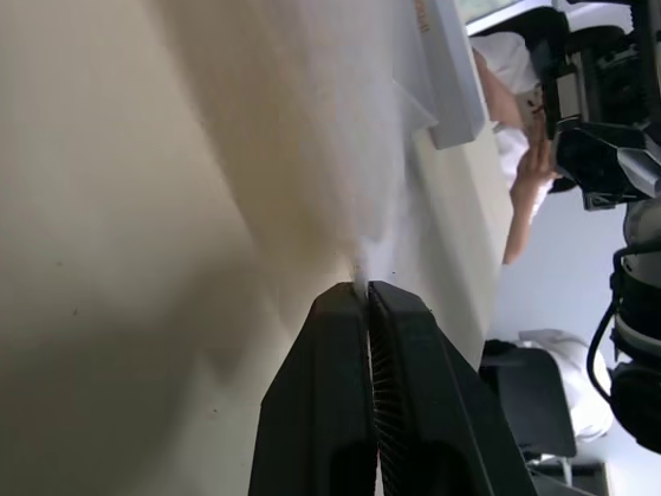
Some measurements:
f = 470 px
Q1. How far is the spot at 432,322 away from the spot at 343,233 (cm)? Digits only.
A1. 3.8

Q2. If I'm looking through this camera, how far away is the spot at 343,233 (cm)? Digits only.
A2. 10.8

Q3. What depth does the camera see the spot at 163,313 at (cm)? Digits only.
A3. 8.6

